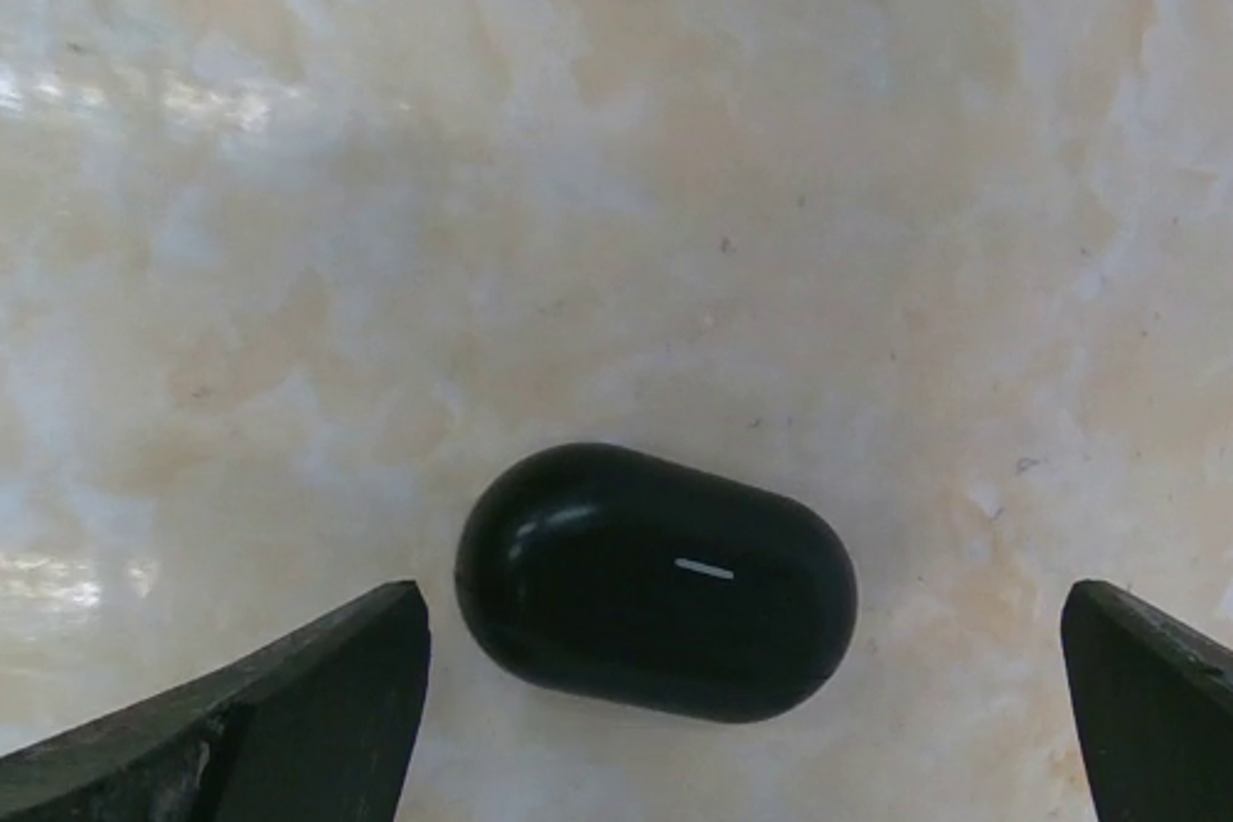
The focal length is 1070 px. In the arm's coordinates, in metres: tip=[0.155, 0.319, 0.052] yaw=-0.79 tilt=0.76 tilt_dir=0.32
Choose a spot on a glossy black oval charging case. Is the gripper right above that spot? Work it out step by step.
Glossy black oval charging case: pixel (653, 579)
Going straight down, the gripper lands at: (699, 566)
Error right in the image ≈ -0.007 m
Error up in the image ≈ -0.001 m
Image right, in the arm's axes = (cos(yaw), sin(yaw)) = (cos(-0.79), sin(-0.79)) = (0.704, -0.710)
Image up, in the arm's axes = (-sin(yaw), cos(yaw)) = (0.710, 0.704)
Move = error right × image right + error up × image up = -0.007 × (0.704, -0.710) + (-0.001) × (0.710, 0.704) = (-0.006, 0.004) m
Target = tip + move = (0.155, 0.319) + (-0.006, 0.004) = (0.149, 0.323) m
Length of the move = √((-0.006)² + 0.004²) = 0.007 m
Lined up (within 0.02 m)? 0.007 < 0.02, so yes
